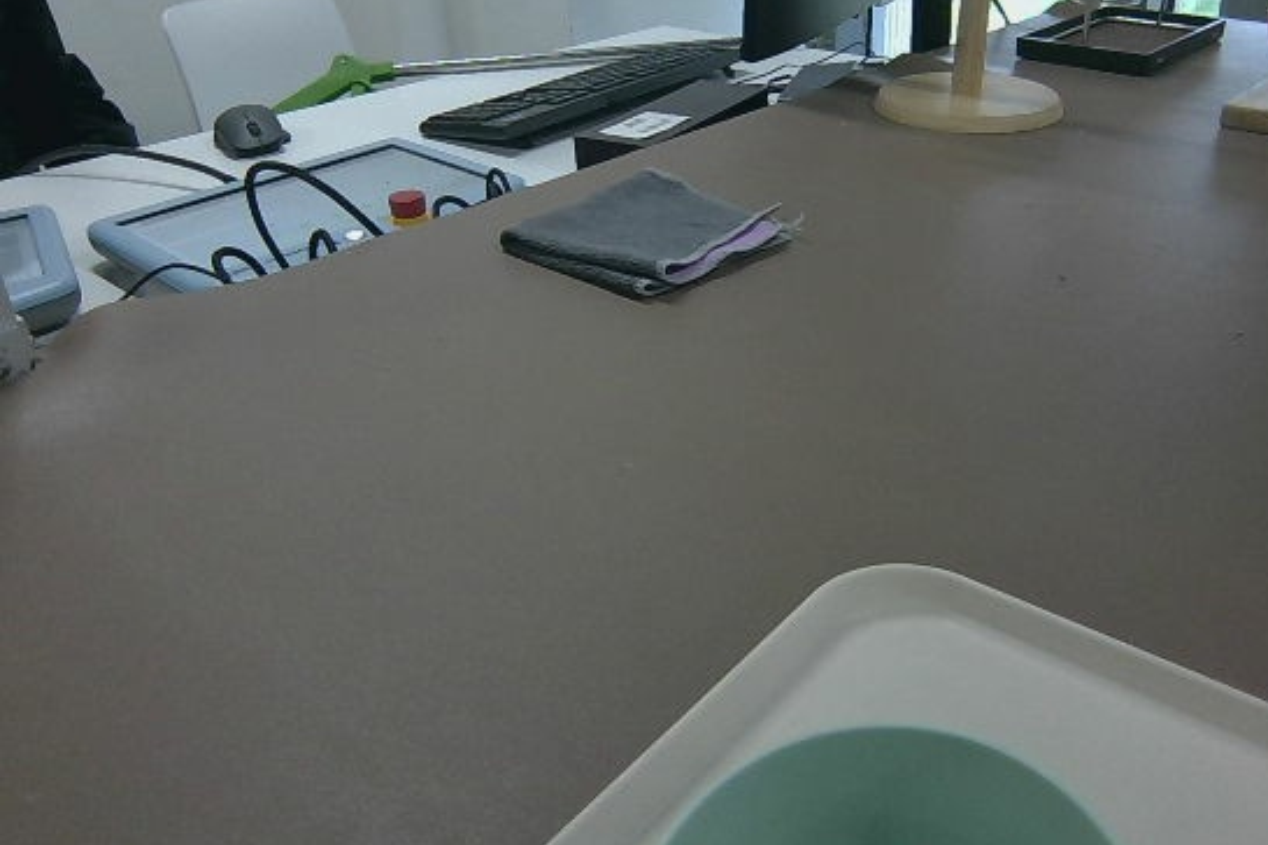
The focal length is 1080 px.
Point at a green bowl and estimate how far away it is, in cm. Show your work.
Position in the image: (850, 815)
Opposite edges: (687, 818), (1090, 818)
Apparent span = 1090 - 687 = 403 px
Real span ≈ 8.3 cm
Depth = focal length * real span / apparent span = 1080 * 8.3 / 403 = 22.2 cm
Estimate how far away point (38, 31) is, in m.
1.296
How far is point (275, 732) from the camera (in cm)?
30.1
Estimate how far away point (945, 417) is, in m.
0.444
